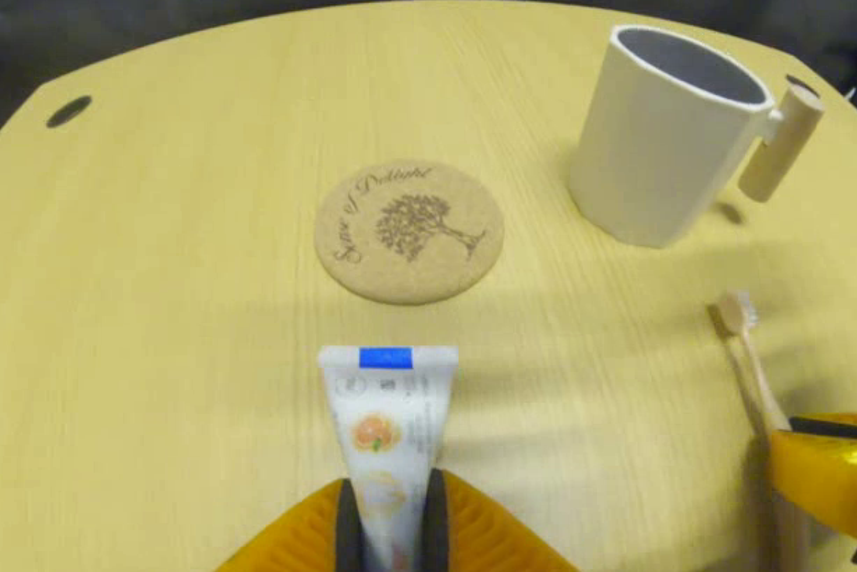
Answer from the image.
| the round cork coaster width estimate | 0.096 m |
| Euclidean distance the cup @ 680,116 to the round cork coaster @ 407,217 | 0.146 m |
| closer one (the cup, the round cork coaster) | the cup |
